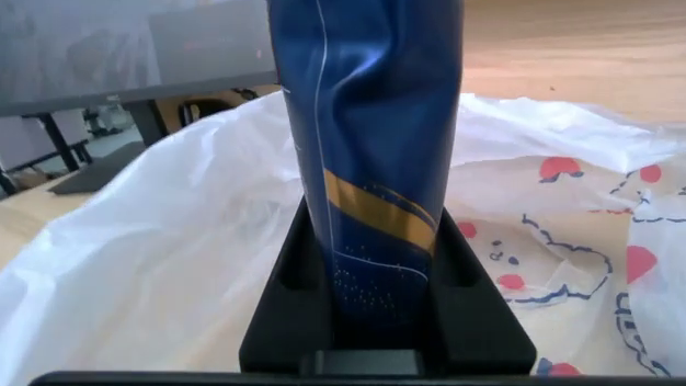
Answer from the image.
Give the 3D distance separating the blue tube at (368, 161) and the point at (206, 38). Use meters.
0.457 meters.

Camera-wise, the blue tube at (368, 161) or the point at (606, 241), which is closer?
The blue tube at (368, 161).

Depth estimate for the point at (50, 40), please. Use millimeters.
493 millimeters.

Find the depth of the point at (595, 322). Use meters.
0.188 meters.

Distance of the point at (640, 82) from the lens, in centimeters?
38.6 centimeters.

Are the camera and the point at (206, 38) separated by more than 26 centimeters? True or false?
True.

